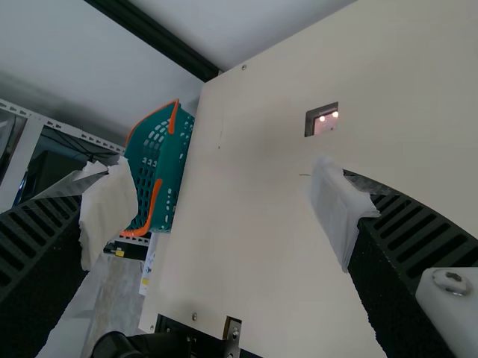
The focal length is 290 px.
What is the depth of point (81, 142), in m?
1.21
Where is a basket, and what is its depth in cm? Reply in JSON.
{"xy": [146, 145], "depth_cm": 94.8}
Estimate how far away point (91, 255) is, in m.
0.09
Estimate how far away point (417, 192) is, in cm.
35.2
